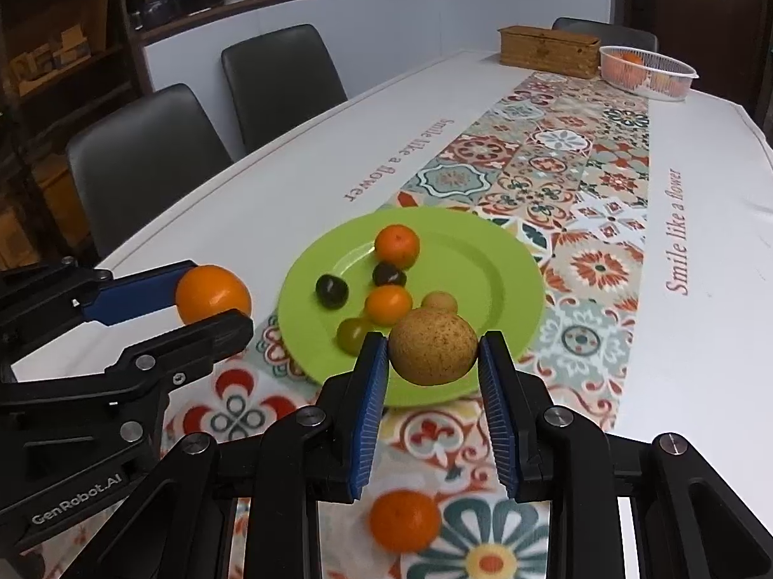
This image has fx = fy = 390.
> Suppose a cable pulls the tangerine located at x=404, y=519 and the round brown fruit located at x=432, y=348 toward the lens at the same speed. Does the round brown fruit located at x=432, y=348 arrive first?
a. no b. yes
b
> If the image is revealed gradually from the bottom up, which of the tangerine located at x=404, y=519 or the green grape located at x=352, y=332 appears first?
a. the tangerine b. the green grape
a
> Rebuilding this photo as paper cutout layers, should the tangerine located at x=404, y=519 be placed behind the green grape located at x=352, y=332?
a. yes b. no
b
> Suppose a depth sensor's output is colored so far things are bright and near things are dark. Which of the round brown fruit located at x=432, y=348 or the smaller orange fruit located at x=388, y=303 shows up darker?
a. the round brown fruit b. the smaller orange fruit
a
